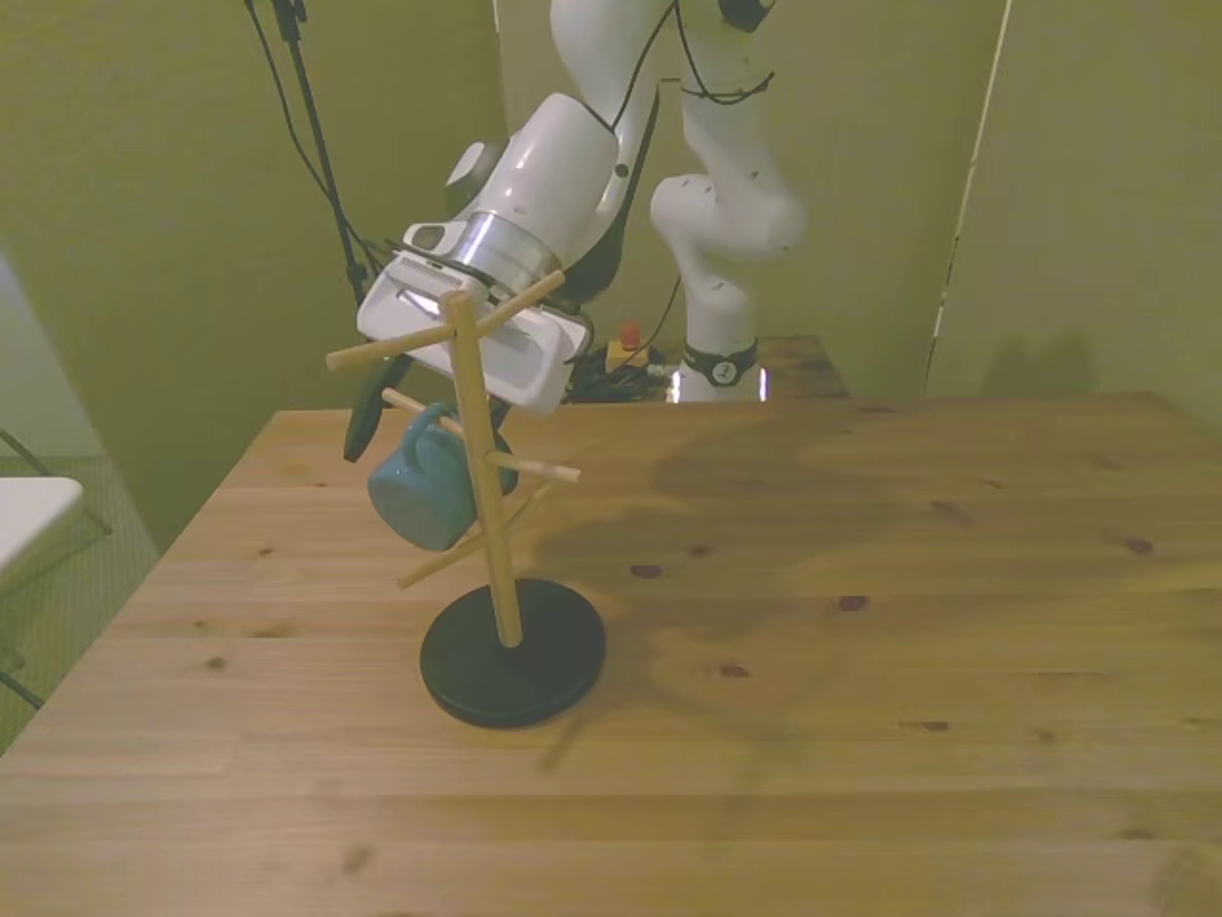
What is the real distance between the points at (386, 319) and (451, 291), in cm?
6.2
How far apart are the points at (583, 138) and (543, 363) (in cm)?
19.0
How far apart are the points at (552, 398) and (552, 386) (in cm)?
1.0
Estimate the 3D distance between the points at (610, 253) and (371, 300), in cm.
22.9
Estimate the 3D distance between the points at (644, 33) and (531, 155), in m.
0.232
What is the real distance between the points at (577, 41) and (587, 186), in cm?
21.3
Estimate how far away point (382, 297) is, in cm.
64.3
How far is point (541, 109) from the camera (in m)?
0.619
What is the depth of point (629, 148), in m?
0.753
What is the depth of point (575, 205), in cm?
61.6
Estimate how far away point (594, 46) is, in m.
0.725
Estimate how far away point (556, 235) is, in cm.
61.5
